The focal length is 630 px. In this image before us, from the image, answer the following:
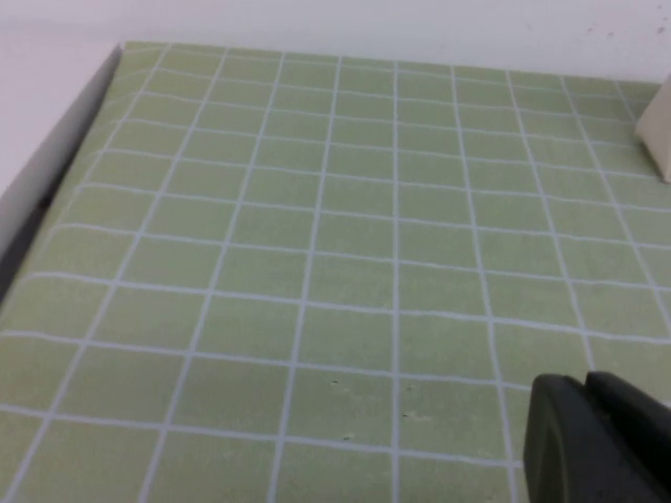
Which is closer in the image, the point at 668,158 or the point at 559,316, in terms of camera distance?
the point at 559,316

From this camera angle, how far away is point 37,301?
30.7 centimetres

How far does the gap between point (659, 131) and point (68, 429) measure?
1.350 ft

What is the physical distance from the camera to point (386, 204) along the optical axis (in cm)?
39.1

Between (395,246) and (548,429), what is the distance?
26.6 cm

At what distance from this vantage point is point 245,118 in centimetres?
45.7

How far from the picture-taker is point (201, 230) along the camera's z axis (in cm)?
35.9

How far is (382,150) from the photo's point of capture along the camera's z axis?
440mm

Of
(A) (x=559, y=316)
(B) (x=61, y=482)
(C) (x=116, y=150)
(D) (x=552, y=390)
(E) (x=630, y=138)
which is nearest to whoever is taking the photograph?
(D) (x=552, y=390)

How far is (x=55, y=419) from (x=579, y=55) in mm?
504

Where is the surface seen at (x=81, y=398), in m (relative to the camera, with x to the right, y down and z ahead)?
(-0.105, 0.056, 0.269)

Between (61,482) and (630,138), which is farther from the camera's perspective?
(630,138)

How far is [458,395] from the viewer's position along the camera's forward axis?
0.29 meters

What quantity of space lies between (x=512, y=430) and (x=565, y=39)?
15.60 inches

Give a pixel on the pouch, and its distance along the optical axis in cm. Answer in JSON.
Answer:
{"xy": [658, 130], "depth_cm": 44.4}

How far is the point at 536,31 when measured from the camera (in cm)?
54.3

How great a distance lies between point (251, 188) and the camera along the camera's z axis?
1.290ft

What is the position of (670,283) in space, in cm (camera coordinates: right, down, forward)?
(19.1, 1.0, 36.2)
